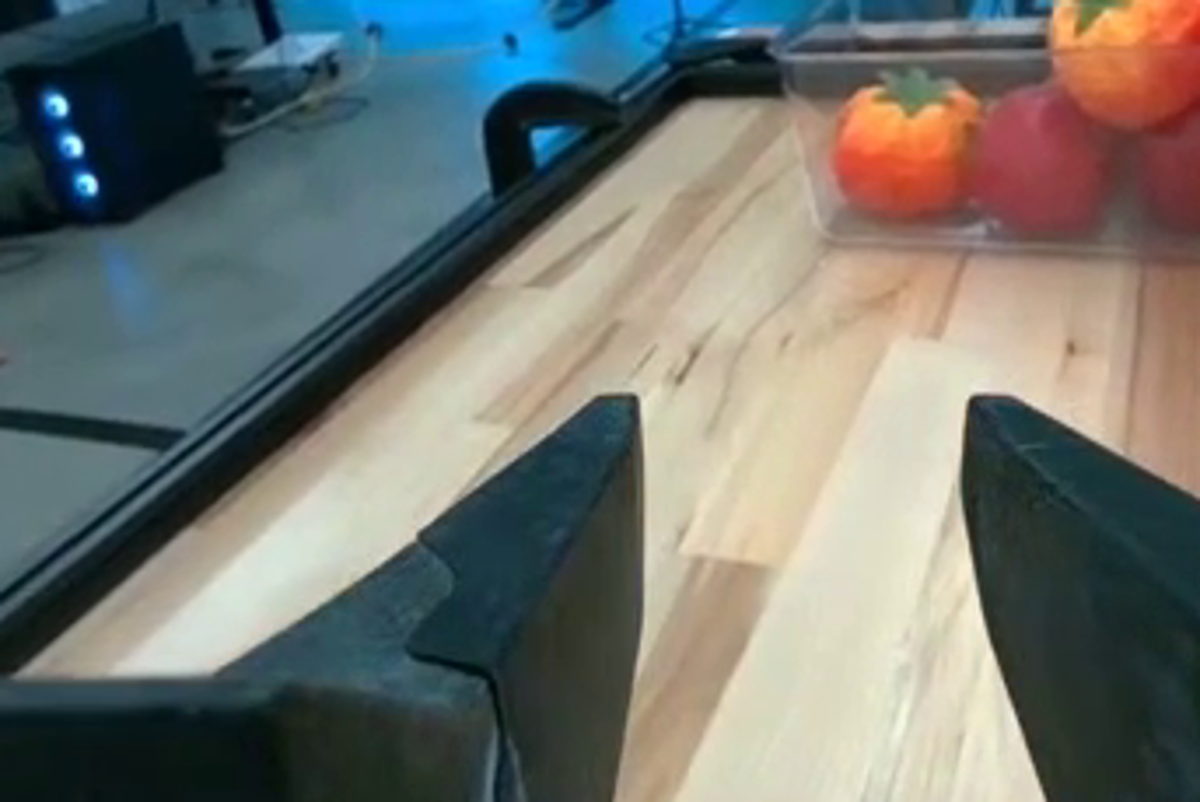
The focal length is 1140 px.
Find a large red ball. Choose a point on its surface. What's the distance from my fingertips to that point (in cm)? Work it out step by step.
Where the fingertips would meet: pixel (805, 456), depth ≈ 11.0 cm
Large red ball: pixel (1044, 145), depth ≈ 50.2 cm
Ahead = object depth - fingertip depth = 50.2 - 11.0 = 39.2 cm
Right of the fingertips ≈ 14.2 cm
Down from the fingertips ≈ -6.9 cm
Distance = √(ahead² + right² + down²) = √(39.2² + 14.2² + (-6.9)²) = 42.3 cm
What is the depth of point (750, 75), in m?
0.81
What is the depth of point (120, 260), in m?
3.07
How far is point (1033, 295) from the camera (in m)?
0.49
